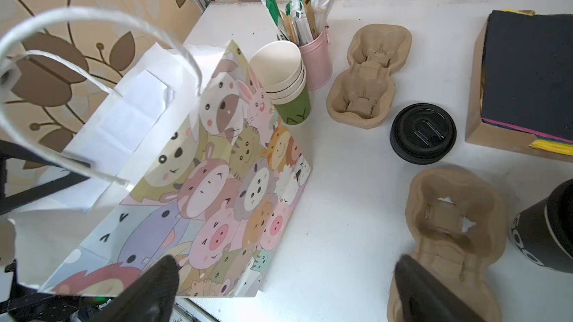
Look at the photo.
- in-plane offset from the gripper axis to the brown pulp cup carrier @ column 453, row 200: right by 0.244m; down by 0.131m
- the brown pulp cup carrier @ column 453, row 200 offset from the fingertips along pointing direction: 0.189m
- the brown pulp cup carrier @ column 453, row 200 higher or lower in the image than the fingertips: higher
